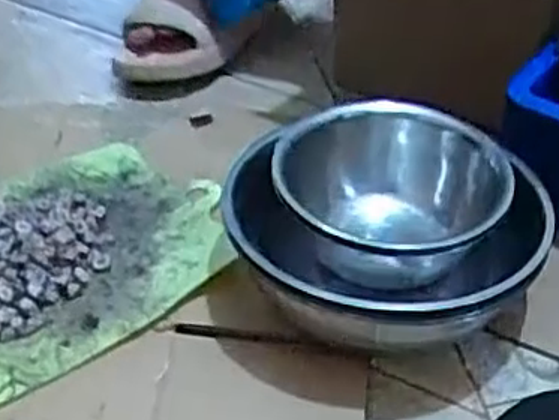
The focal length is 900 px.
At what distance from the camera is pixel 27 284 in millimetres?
770

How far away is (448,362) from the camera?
71.8cm

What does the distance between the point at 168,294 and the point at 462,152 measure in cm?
28.0

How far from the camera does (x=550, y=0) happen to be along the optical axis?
34.61 inches

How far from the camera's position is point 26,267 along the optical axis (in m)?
0.780

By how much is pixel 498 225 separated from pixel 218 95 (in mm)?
418

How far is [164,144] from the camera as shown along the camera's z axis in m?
0.969

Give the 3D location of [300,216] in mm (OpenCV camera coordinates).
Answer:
(17, 6, 716)

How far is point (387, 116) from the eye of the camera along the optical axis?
818 millimetres

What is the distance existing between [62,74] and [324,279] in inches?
19.49

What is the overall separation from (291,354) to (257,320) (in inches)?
1.68

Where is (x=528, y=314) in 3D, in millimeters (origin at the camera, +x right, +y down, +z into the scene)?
(207, 86, 733)

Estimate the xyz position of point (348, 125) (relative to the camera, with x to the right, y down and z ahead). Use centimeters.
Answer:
(6.3, -7.5, 82.2)

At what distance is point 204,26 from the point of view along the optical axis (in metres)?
1.021

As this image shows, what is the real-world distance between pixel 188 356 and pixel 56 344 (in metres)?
0.106

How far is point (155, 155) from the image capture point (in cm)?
98.1

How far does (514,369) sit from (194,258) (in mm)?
288

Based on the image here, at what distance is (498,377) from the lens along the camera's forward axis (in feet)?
2.335
